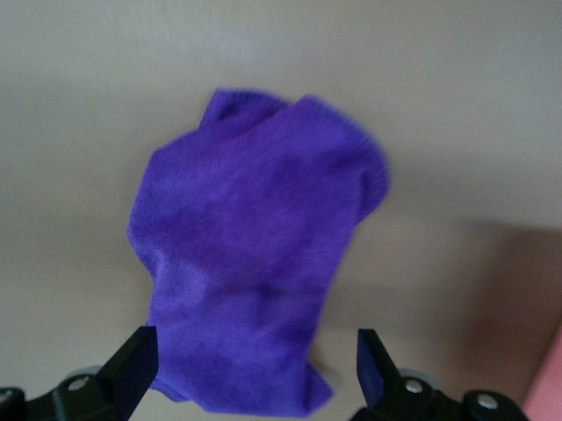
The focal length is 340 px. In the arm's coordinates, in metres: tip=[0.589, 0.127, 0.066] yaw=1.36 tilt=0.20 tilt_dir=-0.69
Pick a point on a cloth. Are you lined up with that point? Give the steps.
Cloth: pixel (255, 254)
Where the gripper would land: (272, 284)
Gap right in the picture ≈ -0.009 m
Gap up in the picture ≈ 0.020 m
Picture right, in the arm's axes = (cos(yaw), sin(yaw)) = (cos(1.36), sin(1.36)) = (0.209, 0.978)
Picture up, in the arm's axes = (-sin(yaw), cos(yaw)) = (-0.978, 0.209)
Move = gap right × picture right + gap up × picture up = -0.009 × (0.209, 0.978) + 0.020 × (-0.978, 0.209) = (-0.021, -0.005) m
Target = tip + move = (0.589, 0.127) + (-0.021, -0.005) = (0.568, 0.122) m
Length of the move = √((-0.021)² + (-0.005)²) = 0.022 m
Lined up (within 0.02 m)? 0.022 ≥ 0.02, so no
